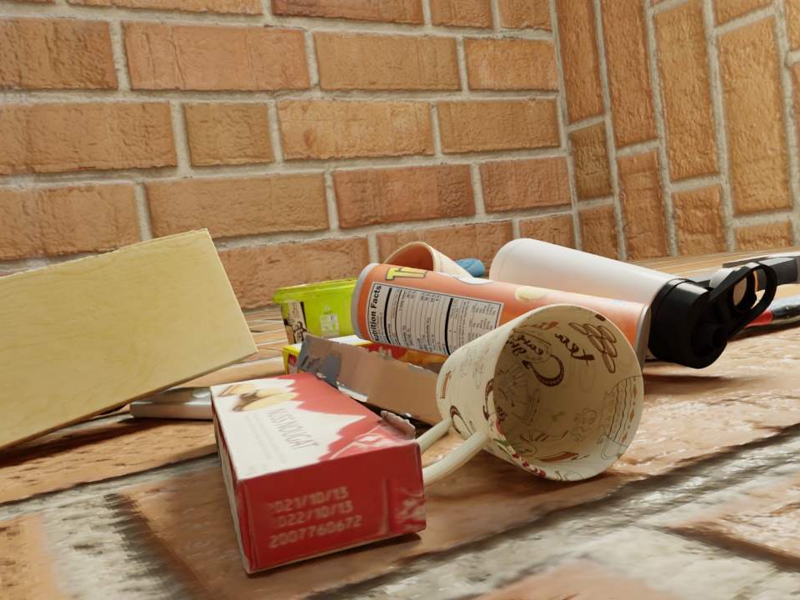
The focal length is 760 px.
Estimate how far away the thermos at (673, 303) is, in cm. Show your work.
Edge pixels: (490, 271), (773, 300)
Actual size across the view ≈ 23.5 cm
Size in pixels = √((773 − 490)² + (300 − 271)²) = 284 px
Depth = focal length × actual size / size in pixels = 760 × 23.5 / 284 = 62.9 cm
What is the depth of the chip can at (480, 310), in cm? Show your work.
Edge pixels: (351, 300), (646, 345)
Actual size across the view ≈ 21.9 cm
Size in pixels = √((646 − 351)² + (345 − 300)²) = 298 px
Depth = focal length × actual size / size in pixels = 760 × 21.9 / 298 = 55.9 cm
